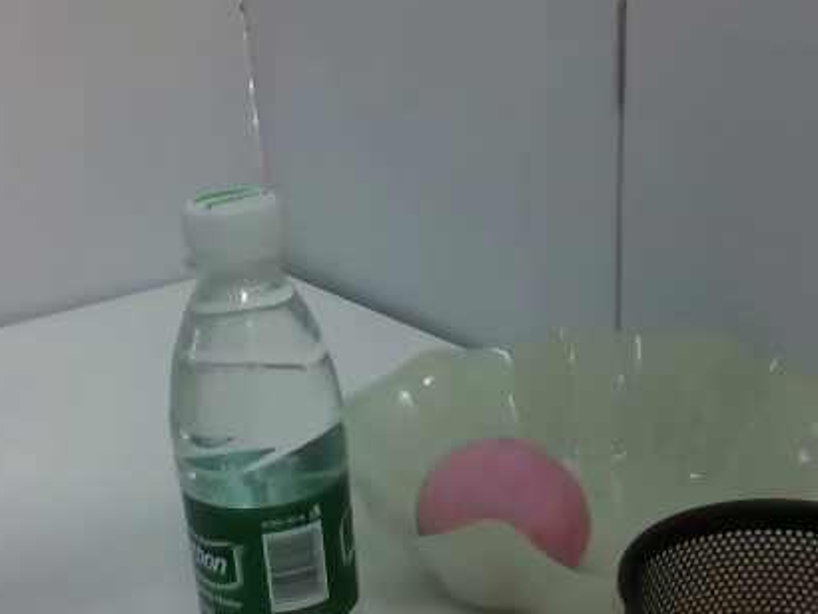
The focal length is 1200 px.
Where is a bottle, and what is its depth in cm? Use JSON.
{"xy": [262, 479], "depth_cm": 39.9}
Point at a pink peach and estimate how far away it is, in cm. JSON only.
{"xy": [505, 503], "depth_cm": 45.4}
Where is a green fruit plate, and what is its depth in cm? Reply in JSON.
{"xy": [651, 429], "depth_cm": 56.1}
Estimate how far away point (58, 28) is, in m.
0.82
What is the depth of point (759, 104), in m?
0.50
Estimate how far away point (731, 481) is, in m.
0.52
